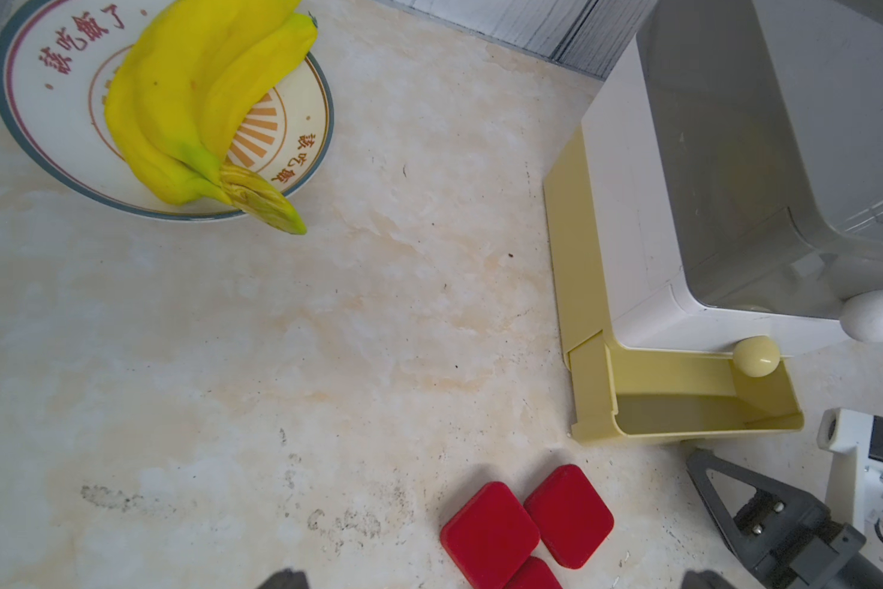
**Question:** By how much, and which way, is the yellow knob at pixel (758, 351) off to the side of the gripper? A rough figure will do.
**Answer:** 193 mm to the right.

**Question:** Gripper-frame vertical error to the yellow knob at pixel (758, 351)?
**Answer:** 38 mm down.

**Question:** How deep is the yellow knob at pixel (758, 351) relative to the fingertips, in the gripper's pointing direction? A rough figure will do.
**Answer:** 191 mm.

